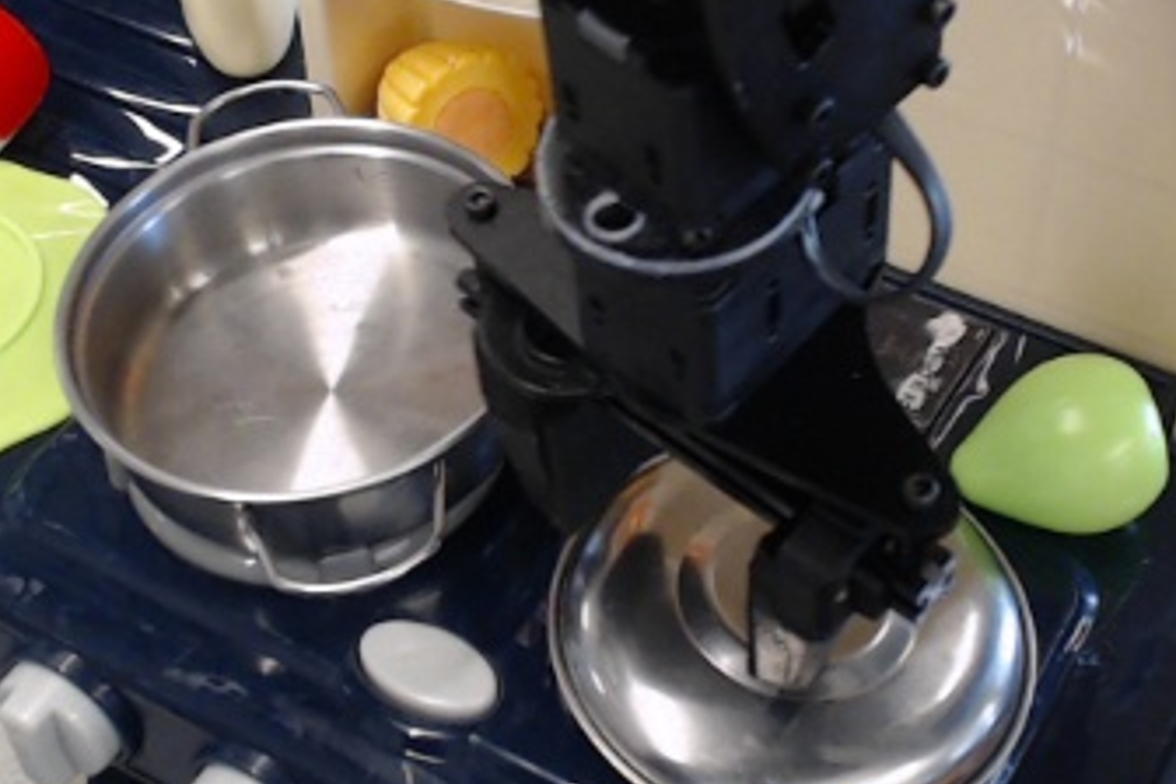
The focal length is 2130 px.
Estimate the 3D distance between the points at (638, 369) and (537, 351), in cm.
3.6
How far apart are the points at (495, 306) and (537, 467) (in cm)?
3.4
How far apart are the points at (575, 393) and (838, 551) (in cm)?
6.6
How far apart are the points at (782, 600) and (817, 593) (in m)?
0.012
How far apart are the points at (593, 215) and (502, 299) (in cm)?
7.0
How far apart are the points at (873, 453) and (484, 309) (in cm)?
7.6
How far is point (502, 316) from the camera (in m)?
0.361
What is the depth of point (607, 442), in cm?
39.7
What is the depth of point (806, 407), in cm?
33.0
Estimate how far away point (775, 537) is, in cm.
33.7
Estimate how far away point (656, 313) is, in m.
0.312
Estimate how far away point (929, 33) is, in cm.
28.7
